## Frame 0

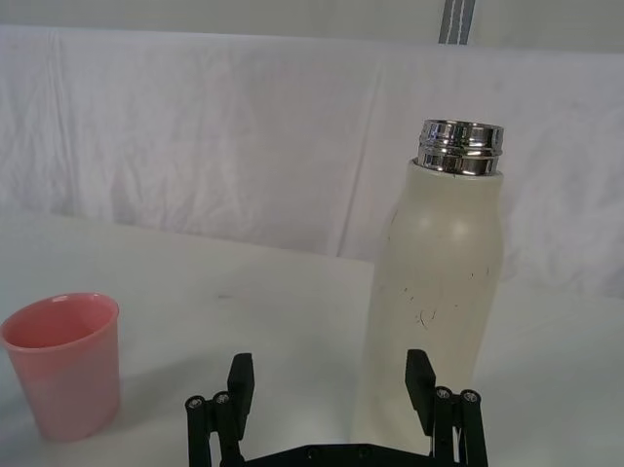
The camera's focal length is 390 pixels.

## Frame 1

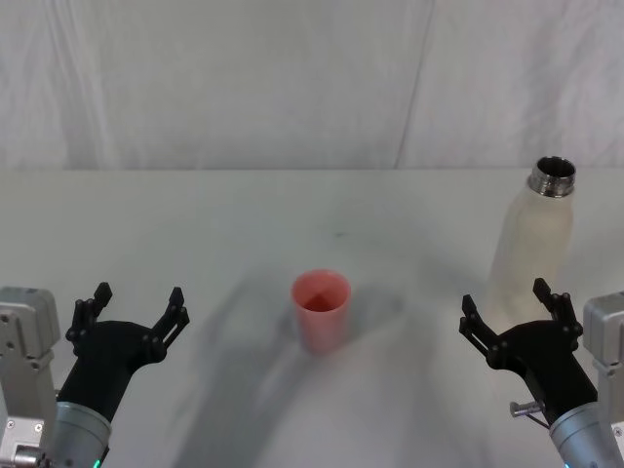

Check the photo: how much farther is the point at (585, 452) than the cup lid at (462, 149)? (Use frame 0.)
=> 11.0 cm
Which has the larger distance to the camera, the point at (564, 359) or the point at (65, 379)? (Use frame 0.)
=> The point at (564, 359)
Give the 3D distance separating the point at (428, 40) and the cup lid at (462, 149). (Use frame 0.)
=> 65.5 cm
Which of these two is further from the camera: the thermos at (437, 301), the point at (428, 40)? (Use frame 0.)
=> The point at (428, 40)
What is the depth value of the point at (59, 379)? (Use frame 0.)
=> 24.1 cm
